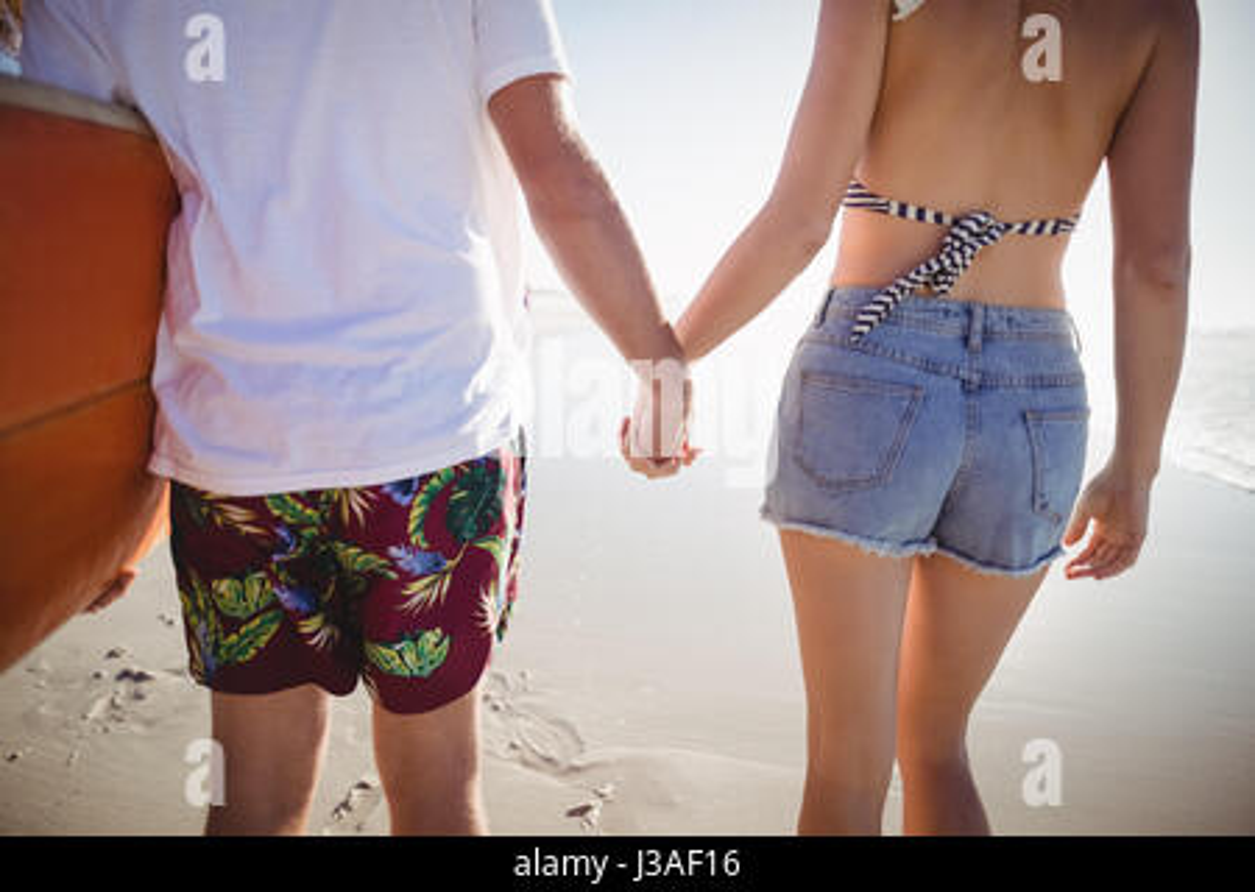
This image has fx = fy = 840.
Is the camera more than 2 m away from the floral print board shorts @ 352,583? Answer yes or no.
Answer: no
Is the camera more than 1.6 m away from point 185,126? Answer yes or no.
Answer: no
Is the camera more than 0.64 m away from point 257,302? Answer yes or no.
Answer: yes
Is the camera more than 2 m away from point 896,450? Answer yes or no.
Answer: no
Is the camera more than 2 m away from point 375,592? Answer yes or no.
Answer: no
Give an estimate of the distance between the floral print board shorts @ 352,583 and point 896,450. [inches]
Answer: 26.7
